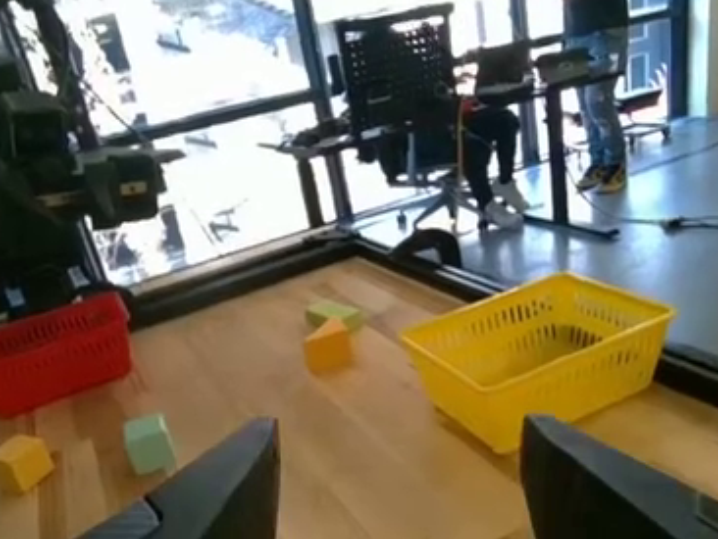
What's the approach distance from the fingertips to the light green cube located at (150, 447)?
a. 0.164m
b. 0.048m
c. 0.303m
d. 0.089m

c. 0.303m

Next target the small orange bar-shaped block located at (18, 459): what gripper-frame move gets the fingertips there?
a. right 0.256m, up 0.197m and forward 0.311m
b. left 0.256m, up 0.197m and forward 0.311m
c. left 0.256m, down 0.197m and forward 0.311m
d. right 0.256m, down 0.197m and forward 0.311m

c. left 0.256m, down 0.197m and forward 0.311m

Please give the horizontal and the vertical move that line up the jaws with the light green cube located at (150, 447).
a. right 0.154m and up 0.182m
b. left 0.154m and down 0.182m
c. right 0.154m and down 0.182m
d. left 0.154m and up 0.182m

b. left 0.154m and down 0.182m

